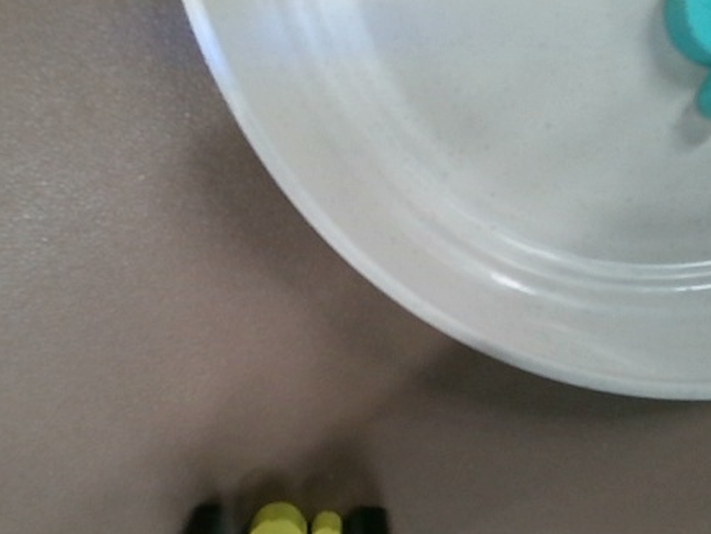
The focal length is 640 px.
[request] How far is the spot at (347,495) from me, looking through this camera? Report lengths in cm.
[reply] 15 centimeters.
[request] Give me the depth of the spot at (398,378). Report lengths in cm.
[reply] 14 centimeters.
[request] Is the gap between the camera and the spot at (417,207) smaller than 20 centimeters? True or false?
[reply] True.
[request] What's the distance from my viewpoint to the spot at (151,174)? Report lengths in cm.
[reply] 13 centimeters.
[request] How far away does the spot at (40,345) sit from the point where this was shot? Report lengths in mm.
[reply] 140 millimeters.
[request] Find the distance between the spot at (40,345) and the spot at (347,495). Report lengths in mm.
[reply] 79 millimeters.
